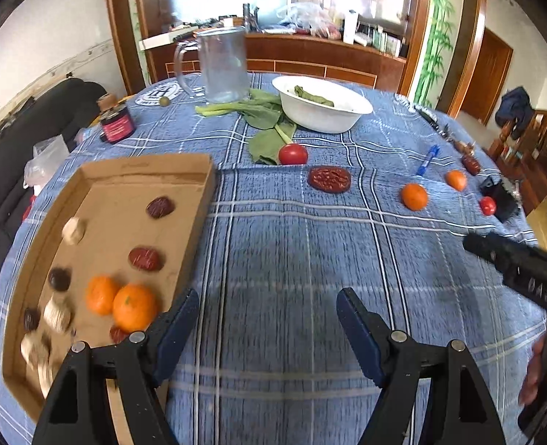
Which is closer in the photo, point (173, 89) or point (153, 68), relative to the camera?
point (173, 89)

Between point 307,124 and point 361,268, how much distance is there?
0.207 m

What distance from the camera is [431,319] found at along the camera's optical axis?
5.94 inches

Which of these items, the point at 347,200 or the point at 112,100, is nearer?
the point at 347,200

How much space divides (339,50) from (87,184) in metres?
0.863

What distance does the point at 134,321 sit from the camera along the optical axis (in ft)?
0.405

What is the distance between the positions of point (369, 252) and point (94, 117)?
1308mm

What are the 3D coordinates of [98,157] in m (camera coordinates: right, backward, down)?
(-0.278, -0.266, -0.107)

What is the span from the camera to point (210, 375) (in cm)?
12.7

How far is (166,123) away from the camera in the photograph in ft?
1.065

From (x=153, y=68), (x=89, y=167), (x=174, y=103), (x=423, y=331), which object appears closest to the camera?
(x=423, y=331)

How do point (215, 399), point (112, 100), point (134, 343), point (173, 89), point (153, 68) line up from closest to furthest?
point (134, 343)
point (215, 399)
point (112, 100)
point (173, 89)
point (153, 68)

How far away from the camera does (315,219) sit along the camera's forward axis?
8.34 inches

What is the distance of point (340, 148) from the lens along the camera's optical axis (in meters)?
0.283

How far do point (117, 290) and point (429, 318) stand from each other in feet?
0.876

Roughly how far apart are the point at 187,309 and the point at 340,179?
18.7 cm

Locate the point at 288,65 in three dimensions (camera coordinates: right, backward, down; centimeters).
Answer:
(6.0, -71.0, -60.7)

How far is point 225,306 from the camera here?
160 mm

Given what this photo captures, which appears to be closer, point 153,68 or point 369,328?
point 369,328

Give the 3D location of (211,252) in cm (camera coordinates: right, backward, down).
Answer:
(-5.4, -18.8, 2.5)

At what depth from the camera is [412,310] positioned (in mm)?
158

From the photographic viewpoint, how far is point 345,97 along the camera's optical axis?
12.47 inches

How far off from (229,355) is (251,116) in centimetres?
30.7
